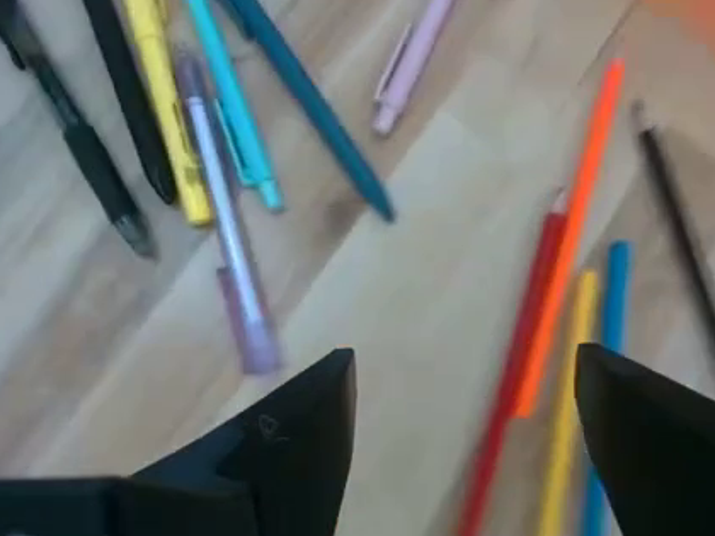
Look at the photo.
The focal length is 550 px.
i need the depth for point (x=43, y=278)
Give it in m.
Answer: 0.214
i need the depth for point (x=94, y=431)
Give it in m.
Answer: 0.206
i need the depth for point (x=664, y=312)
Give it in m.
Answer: 0.222
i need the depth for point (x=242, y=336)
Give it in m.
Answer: 0.212
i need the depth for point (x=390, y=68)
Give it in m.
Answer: 0.232
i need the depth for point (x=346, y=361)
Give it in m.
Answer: 0.097
